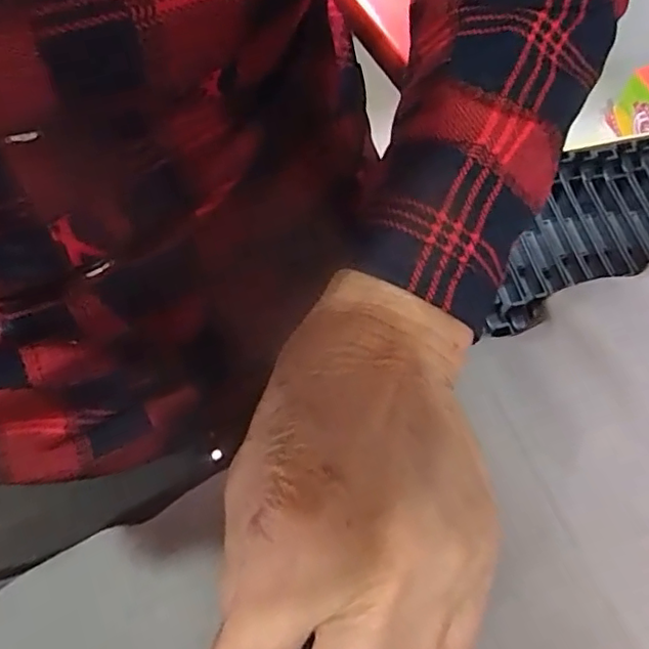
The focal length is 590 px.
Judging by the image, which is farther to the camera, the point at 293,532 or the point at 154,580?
the point at 154,580

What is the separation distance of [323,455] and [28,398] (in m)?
0.166

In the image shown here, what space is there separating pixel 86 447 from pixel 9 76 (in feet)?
0.658

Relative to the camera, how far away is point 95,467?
11.85 inches

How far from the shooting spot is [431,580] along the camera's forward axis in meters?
0.158

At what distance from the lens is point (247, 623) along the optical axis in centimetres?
15.4

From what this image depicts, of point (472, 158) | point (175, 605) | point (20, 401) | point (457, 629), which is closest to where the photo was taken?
point (457, 629)

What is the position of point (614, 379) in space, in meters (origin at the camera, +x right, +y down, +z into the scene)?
(0.116, 0.020, 0.238)

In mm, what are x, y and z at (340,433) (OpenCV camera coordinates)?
(5, 28, 163)

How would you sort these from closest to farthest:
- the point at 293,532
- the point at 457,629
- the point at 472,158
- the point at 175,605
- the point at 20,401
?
the point at 293,532
the point at 457,629
the point at 472,158
the point at 175,605
the point at 20,401

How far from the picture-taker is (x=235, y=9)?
0.172m

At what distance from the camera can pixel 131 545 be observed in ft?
0.724

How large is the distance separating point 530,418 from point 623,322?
0.060 m

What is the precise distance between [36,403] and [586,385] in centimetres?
23.1

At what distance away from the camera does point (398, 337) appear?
18.7 centimetres

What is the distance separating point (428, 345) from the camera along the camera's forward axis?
19.2 centimetres

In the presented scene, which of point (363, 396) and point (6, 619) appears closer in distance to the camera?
point (363, 396)

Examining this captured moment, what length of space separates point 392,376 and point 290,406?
0.031 metres

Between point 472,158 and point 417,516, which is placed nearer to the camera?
point 417,516

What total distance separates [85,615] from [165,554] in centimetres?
2.9

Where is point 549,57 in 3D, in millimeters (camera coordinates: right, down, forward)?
(83, -99, 205)

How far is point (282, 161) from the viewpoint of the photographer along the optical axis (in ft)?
0.917

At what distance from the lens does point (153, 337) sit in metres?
0.251
